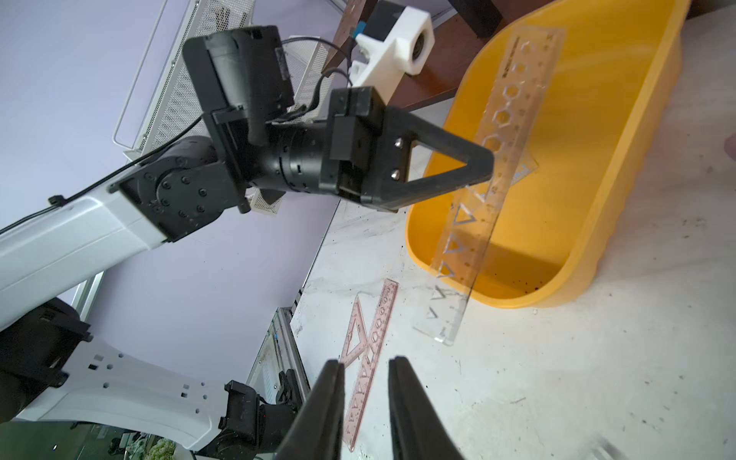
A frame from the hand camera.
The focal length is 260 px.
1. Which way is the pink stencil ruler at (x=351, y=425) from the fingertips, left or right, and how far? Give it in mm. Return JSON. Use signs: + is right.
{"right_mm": -18}
